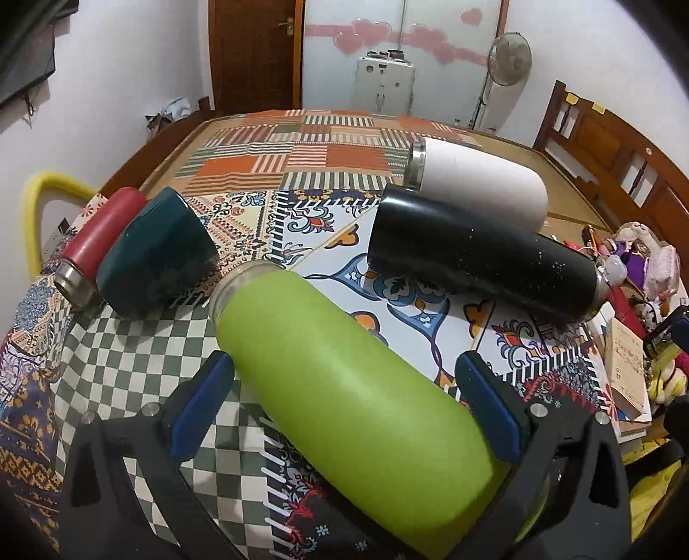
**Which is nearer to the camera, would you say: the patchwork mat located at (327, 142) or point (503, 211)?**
point (503, 211)

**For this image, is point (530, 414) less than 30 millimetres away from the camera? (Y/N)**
N

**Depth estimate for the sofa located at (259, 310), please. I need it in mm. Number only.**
not in view

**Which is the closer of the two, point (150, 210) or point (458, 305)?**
point (150, 210)

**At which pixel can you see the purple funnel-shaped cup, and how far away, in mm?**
no purple funnel-shaped cup in view

